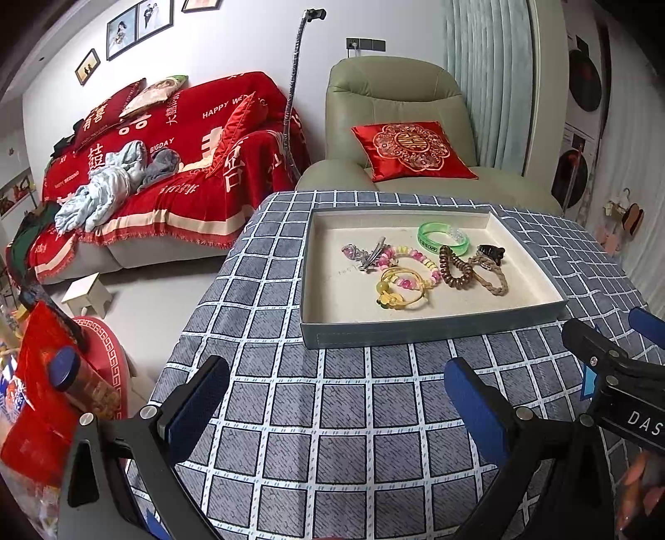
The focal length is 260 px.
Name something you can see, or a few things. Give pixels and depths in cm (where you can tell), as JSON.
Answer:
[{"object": "silver hair clip", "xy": [368, 254], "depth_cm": 31.3}, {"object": "red-covered sofa", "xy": [187, 201], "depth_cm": 85.1}, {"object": "green bangle", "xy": [442, 237]}, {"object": "small white stool", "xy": [87, 293]}, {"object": "brown coil hair tie", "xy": [455, 266]}, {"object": "gold bangle", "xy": [401, 288]}]

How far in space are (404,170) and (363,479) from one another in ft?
2.94

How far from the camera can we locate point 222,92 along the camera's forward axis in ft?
3.50

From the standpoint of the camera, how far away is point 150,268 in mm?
1240

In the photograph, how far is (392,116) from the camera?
1007 mm

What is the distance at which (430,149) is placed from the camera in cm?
85.2

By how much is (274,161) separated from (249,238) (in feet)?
1.85

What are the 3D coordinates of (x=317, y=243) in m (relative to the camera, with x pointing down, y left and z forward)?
(-0.054, 0.024, 0.340)

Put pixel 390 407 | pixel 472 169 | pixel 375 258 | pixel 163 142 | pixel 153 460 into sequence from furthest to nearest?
pixel 163 142 → pixel 472 169 → pixel 375 258 → pixel 390 407 → pixel 153 460

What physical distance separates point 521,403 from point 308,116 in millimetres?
1685

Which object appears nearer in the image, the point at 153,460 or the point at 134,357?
the point at 153,460

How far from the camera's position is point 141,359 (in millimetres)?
816

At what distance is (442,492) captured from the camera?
0.12 m

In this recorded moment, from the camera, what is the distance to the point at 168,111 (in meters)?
1.05

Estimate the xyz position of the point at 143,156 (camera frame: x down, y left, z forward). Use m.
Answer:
(-0.773, 1.168, 1.086)

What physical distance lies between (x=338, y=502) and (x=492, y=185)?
3.326 feet

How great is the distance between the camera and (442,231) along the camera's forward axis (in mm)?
356

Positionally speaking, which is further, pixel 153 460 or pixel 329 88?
pixel 329 88
